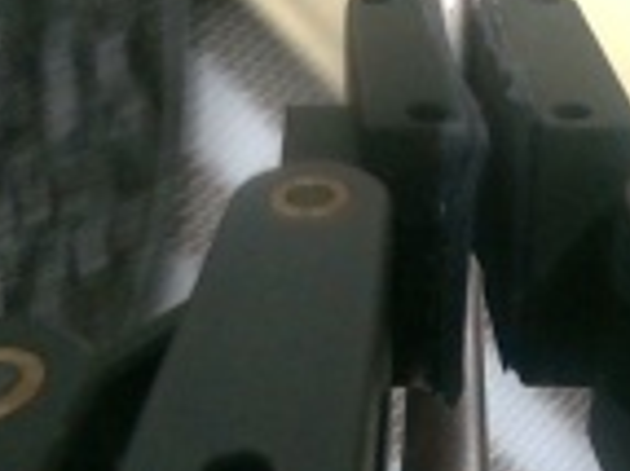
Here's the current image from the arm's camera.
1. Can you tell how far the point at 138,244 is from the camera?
12.1cm
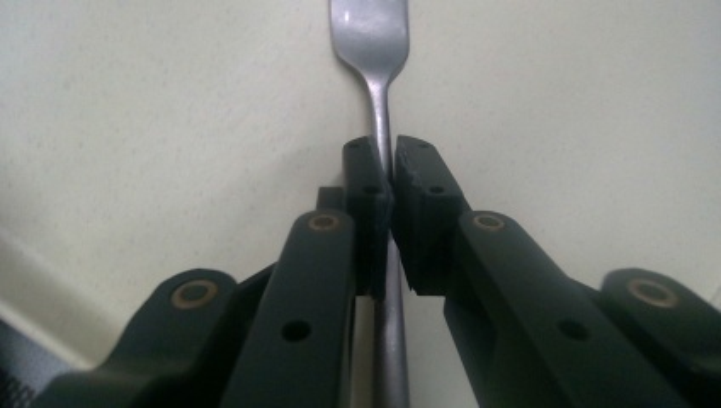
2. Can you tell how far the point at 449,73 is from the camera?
11.3cm
